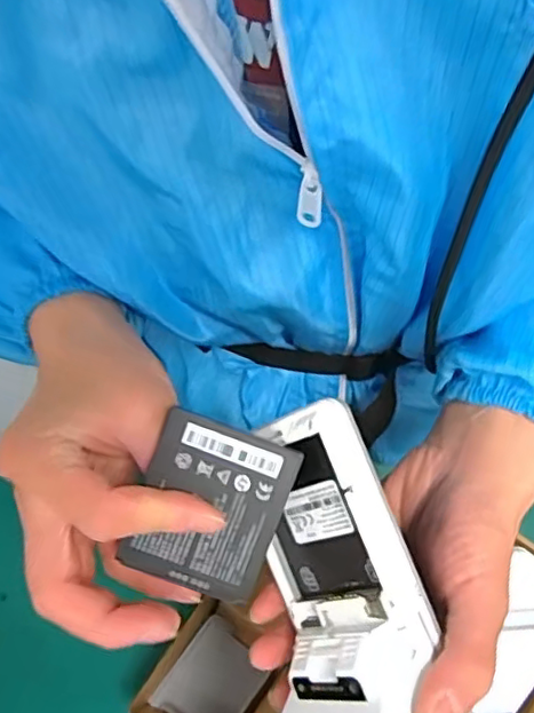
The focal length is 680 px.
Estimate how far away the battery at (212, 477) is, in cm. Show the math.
Edge pixels: (236, 430), (180, 586)
Actual span ≈ 7.3 cm
Span in pixels = sqrt((236 - 180)^2 + (586 - 430)^2) = 166 px
Depth = focal length * actual span / span in pixels = 680 * 7.3 / 166 = 29.9 cm
